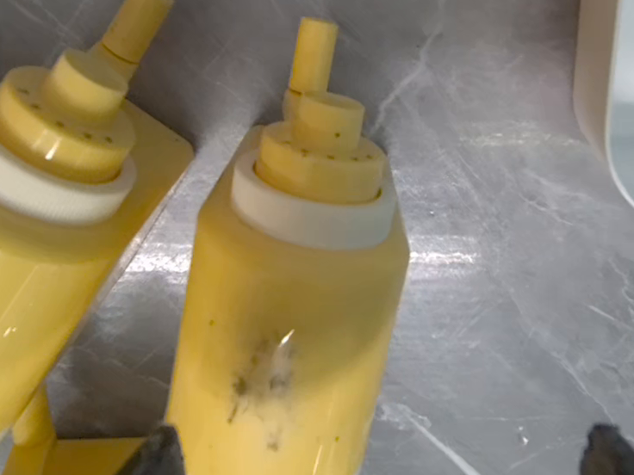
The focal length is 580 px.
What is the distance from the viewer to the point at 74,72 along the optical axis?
0.116 meters

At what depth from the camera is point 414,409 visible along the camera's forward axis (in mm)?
227

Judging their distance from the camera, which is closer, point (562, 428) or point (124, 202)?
point (124, 202)

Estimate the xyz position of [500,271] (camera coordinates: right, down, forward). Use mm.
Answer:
(65, 10, 203)

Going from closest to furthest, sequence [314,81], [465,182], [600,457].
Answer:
[600,457]
[314,81]
[465,182]

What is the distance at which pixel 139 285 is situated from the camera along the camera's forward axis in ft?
0.699

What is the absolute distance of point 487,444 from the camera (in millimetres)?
231

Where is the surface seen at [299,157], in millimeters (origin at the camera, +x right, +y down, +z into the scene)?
(-3, -17, 129)

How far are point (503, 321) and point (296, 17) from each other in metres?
0.123

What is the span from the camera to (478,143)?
0.186 m

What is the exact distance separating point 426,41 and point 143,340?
0.138 meters

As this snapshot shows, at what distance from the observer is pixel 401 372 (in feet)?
0.725

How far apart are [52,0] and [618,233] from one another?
198 mm

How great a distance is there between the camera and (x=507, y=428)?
0.228 meters

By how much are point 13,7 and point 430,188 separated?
5.51 inches

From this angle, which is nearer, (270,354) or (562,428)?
(270,354)

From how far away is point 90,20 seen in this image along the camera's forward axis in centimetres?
17.9

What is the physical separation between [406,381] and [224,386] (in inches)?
4.24

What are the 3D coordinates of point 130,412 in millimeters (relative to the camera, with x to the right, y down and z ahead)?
(-65, 56, 233)

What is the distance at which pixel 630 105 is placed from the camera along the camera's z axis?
17.6cm

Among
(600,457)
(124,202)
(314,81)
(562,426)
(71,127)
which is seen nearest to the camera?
(600,457)

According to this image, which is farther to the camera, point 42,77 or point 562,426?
point 562,426

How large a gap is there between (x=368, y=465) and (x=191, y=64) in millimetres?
153
